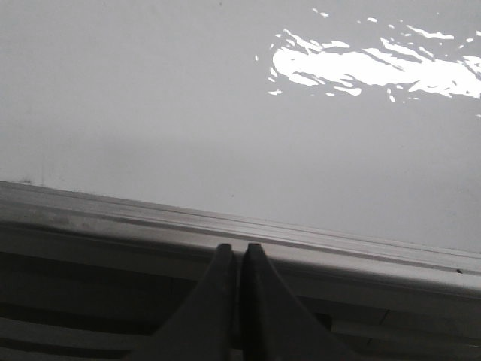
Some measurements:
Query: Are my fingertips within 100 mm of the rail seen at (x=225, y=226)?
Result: yes
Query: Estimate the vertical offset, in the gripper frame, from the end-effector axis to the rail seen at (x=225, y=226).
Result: 21 mm down
